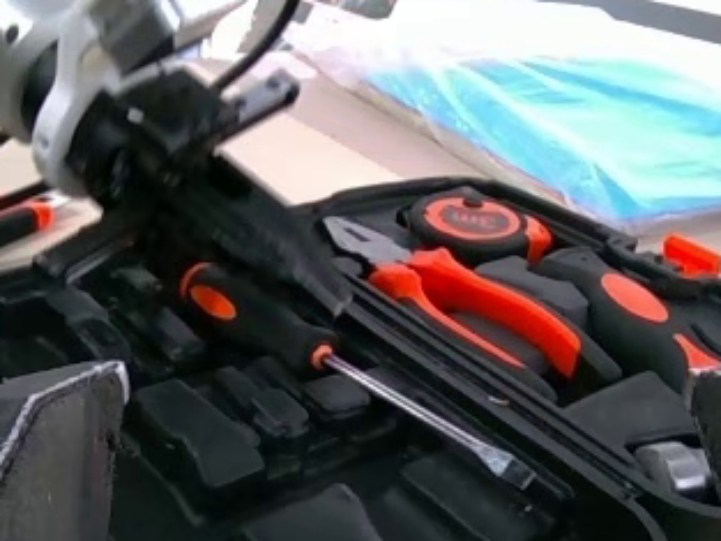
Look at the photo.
Pick the nearer of the spot at pixel <173, 431> and the spot at pixel <406, 54>.
The spot at pixel <173, 431>
Pick the nearer of the spot at pixel <231, 348> and the spot at pixel <553, 157>.
The spot at pixel <231, 348>
Pick the nearer of the spot at pixel <482, 111> and the spot at pixel <183, 210>.
The spot at pixel <183, 210>
Is the spot at pixel <535, 54> in excess of 10 in from the lens? True or false?
True
What's the spatial distance between the spot at pixel <482, 111> and the spot at pixel <183, 210>? (Unit: inches)
About 13.6 in
